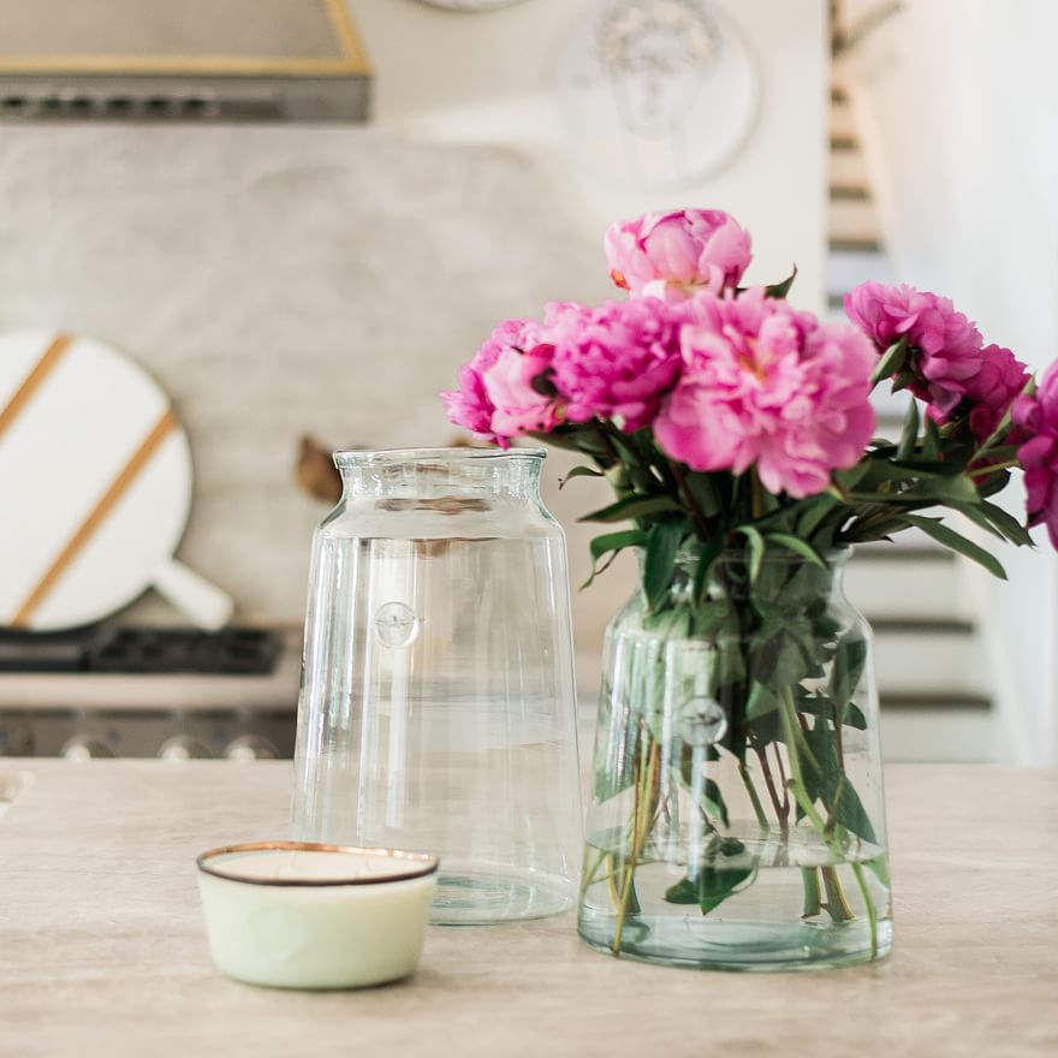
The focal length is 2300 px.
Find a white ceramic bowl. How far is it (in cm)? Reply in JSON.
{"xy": [316, 911], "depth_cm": 117.4}
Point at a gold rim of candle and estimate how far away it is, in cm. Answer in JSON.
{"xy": [318, 847], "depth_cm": 125.3}
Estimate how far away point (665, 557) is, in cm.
121.7
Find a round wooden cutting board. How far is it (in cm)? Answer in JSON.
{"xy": [67, 487], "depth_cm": 356.0}
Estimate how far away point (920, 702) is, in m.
3.91
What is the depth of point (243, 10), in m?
2.97
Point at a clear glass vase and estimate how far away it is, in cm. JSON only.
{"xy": [444, 679], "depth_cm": 132.9}
